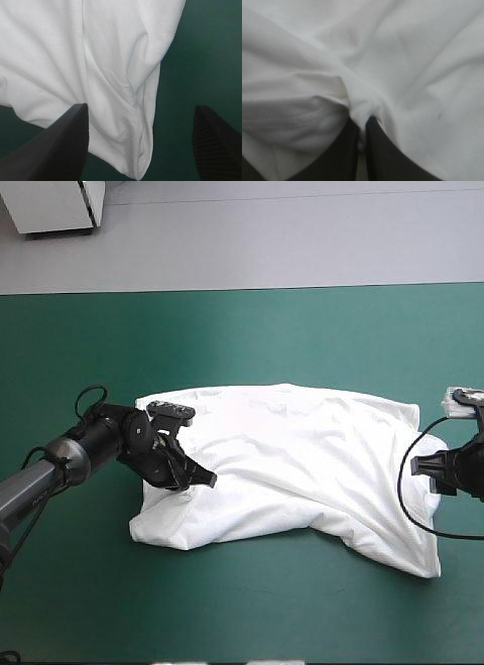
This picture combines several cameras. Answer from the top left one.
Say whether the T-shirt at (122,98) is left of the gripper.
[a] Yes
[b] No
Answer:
[a] Yes
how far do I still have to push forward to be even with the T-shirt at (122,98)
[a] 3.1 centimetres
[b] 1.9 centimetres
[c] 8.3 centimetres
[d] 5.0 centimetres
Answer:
[c] 8.3 centimetres
